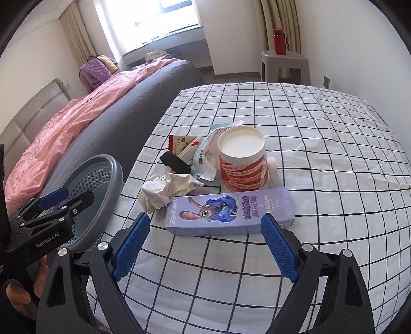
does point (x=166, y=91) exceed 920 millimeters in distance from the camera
No
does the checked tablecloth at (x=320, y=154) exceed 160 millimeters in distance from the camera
Yes
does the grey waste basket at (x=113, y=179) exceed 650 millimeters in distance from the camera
No
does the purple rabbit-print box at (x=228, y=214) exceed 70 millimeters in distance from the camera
Yes
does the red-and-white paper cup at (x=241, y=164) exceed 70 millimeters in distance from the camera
Yes
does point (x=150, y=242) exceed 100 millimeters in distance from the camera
Yes
